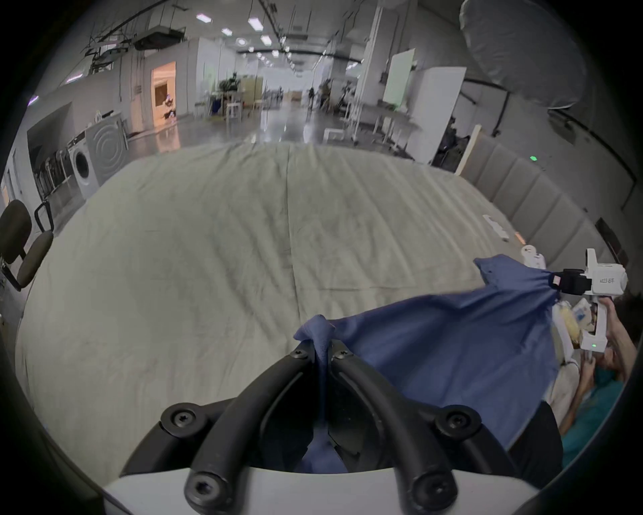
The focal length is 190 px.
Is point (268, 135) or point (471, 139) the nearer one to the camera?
point (471, 139)

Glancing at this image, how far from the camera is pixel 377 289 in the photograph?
0.979ft

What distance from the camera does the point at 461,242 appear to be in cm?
45.3

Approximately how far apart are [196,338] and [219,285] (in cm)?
8.6

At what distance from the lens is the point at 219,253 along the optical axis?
292 mm

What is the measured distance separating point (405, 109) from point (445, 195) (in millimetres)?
3272

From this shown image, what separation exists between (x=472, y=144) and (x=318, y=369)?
136.7cm

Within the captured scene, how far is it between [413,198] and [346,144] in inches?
113.27

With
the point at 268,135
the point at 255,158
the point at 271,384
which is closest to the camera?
the point at 271,384

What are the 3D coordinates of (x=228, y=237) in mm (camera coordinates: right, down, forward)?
(-169, -37, 320)

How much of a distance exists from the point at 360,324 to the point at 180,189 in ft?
1.823

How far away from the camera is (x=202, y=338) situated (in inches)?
7.74

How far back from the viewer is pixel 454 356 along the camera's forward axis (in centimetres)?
21.4

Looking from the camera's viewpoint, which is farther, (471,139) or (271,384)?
(471,139)

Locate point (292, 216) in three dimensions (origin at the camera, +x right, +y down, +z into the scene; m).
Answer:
(-0.062, -0.087, 0.389)

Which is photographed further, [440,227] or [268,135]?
[268,135]

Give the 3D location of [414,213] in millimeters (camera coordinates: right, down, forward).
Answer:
(268, -130, 503)

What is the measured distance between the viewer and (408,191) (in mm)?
616

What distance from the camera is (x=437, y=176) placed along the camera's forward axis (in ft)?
2.952

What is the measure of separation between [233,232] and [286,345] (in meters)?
0.229

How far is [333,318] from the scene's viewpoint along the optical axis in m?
0.251

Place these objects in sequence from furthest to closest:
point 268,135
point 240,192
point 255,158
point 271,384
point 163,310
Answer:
point 268,135 → point 255,158 → point 240,192 → point 163,310 → point 271,384

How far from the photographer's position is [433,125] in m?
2.039
